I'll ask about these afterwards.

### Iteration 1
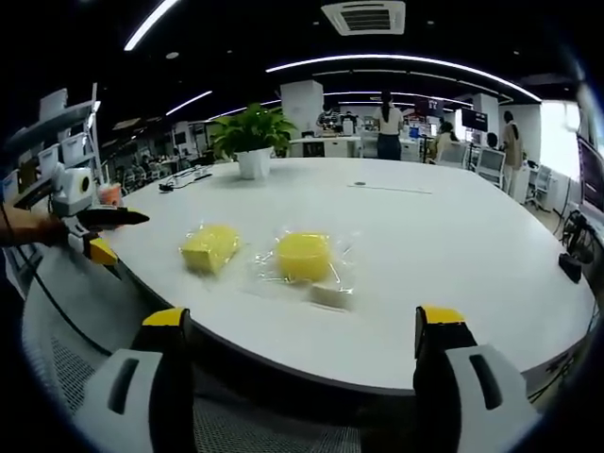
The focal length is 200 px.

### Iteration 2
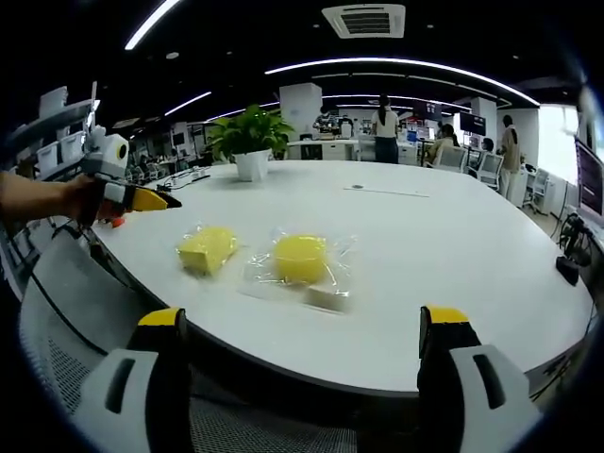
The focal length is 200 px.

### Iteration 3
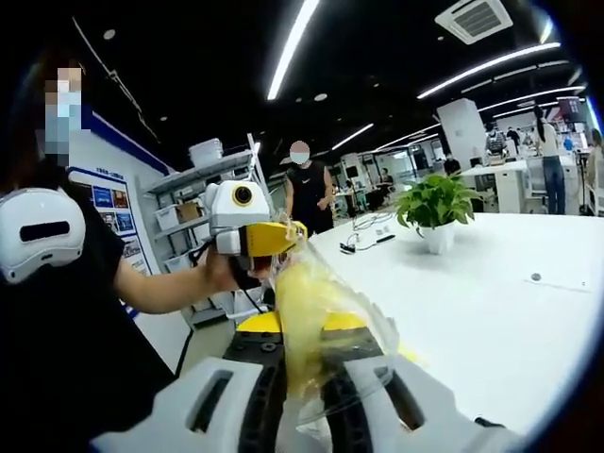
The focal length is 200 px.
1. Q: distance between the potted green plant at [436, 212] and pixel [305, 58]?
2457 millimetres
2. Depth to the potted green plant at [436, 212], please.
614 millimetres
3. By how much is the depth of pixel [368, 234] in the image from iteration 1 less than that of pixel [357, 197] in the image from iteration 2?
197 millimetres
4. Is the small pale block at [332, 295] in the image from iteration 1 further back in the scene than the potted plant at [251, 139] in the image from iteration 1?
no
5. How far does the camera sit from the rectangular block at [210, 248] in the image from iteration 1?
279 millimetres
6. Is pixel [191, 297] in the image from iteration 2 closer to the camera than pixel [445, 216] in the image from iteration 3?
yes
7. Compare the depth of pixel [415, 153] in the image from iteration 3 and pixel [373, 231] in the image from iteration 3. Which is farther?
pixel [415, 153] in the image from iteration 3
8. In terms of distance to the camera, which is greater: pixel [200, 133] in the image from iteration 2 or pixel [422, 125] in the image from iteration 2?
pixel [200, 133] in the image from iteration 2
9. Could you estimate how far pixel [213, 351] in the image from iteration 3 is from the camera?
1516 millimetres
